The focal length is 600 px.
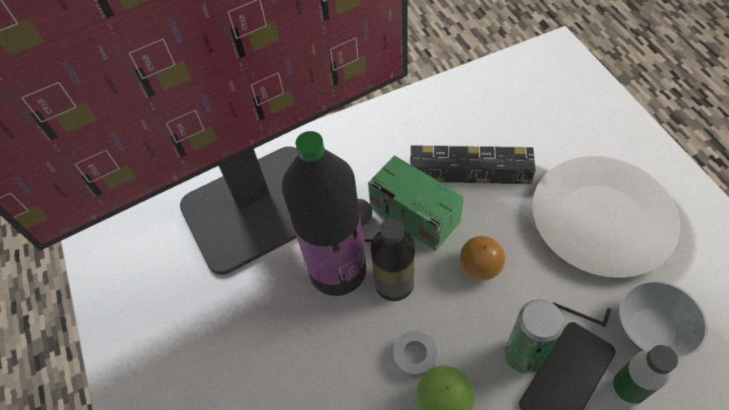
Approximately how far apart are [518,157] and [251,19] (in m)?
0.48

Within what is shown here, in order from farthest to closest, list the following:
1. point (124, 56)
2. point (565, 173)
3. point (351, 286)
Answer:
point (565, 173), point (351, 286), point (124, 56)

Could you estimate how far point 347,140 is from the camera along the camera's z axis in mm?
1035

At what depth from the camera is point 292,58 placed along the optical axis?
2.499ft

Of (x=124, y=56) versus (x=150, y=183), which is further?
(x=150, y=183)

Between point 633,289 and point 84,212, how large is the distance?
74.1cm

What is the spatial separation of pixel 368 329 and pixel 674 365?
0.39 metres

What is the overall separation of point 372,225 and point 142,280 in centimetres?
36.3

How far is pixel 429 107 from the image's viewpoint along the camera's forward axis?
3.488 ft

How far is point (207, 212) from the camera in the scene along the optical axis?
0.96 m

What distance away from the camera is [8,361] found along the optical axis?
4.936ft

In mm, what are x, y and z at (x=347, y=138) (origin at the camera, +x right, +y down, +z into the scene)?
(-30, -115, 1037)

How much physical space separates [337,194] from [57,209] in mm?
360

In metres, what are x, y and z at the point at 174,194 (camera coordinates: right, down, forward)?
(-0.318, -0.018, 0.996)

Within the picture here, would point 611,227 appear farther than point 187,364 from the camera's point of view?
Yes

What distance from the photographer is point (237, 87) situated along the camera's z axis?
2.463 feet

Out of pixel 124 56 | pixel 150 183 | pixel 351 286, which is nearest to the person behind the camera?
pixel 124 56

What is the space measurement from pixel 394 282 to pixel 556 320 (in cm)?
22.0

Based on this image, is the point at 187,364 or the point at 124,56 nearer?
the point at 124,56

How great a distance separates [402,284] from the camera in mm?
825

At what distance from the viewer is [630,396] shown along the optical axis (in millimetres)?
744

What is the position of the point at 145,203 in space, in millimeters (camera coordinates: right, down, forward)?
(-364, -2, 989)

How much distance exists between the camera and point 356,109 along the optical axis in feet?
3.52
